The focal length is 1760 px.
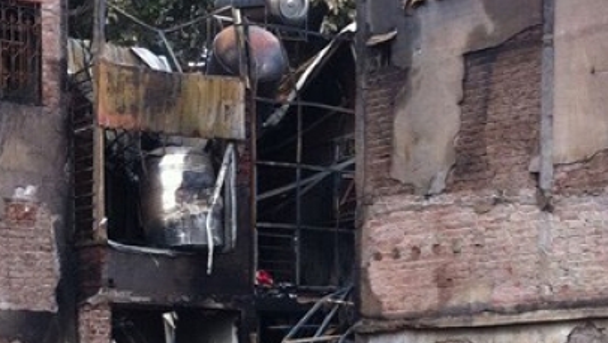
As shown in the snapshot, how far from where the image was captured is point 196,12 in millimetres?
22504

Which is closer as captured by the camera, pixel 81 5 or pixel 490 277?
pixel 490 277

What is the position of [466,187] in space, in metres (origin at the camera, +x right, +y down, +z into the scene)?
(1.38, 0.14, 14.92)

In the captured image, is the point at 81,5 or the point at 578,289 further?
the point at 81,5

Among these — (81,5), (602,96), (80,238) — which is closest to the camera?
(602,96)

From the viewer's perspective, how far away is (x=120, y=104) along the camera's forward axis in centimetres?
1814

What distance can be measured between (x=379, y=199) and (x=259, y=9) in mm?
4770

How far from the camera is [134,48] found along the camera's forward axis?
65.4 ft

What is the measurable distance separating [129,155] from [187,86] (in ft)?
3.62

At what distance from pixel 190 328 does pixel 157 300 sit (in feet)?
3.97

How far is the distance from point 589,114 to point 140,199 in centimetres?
651

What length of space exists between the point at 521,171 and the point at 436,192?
1.00m

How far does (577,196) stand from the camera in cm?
1403

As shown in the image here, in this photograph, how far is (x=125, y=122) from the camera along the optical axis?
59.5 feet

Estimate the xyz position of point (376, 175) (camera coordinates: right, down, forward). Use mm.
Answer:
(653, 40, 15797)

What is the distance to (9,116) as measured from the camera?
17.8m

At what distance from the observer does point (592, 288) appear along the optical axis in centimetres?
1389

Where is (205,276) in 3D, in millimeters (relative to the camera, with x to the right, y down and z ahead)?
(-1057, 1130, 18996)

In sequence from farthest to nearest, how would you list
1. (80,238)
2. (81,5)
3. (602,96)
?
(81,5), (80,238), (602,96)

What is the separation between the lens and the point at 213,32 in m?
20.9

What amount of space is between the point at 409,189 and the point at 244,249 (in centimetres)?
430

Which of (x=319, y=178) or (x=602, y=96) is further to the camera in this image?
(x=319, y=178)

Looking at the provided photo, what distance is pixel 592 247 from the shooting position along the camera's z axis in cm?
1391
